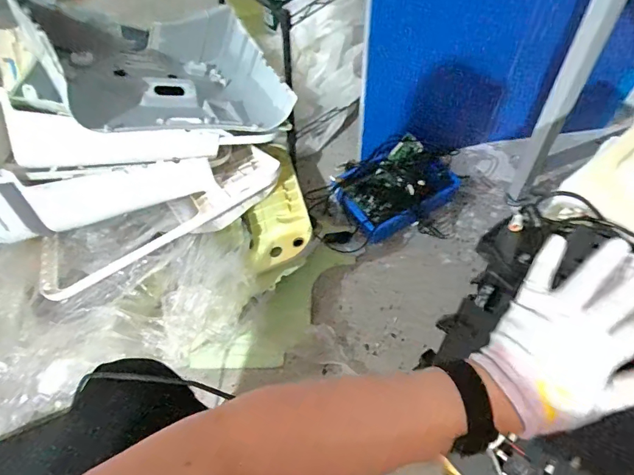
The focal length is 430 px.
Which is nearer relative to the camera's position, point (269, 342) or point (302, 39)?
point (269, 342)

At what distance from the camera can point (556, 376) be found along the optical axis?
0.321m

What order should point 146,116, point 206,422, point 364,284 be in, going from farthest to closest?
point 364,284, point 146,116, point 206,422

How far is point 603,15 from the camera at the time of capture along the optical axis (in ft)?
2.478

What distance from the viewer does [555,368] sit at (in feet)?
1.055

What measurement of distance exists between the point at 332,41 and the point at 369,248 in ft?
1.720

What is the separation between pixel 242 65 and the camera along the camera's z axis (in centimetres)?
106.5

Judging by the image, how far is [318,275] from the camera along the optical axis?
1.067 meters

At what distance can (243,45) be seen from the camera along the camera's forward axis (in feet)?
3.492

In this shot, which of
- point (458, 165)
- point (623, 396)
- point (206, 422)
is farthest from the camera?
point (458, 165)

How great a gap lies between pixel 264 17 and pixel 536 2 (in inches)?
31.54

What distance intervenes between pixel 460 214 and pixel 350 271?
35.1 centimetres

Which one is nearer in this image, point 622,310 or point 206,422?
point 206,422

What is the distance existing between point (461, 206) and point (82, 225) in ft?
3.240

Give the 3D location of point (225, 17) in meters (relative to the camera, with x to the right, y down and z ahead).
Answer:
(-0.241, -0.574, 1.117)

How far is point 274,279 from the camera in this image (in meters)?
0.974

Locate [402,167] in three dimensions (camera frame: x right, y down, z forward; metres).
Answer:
(0.226, -0.187, 1.123)

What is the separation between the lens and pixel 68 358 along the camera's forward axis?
0.777 metres

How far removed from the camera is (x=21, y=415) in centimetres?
82.3

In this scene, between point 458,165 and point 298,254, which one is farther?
point 458,165

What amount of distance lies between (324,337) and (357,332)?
0.084m

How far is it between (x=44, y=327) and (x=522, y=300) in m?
0.904

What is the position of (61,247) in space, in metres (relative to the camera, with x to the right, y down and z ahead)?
(-0.611, 0.024, 1.032)
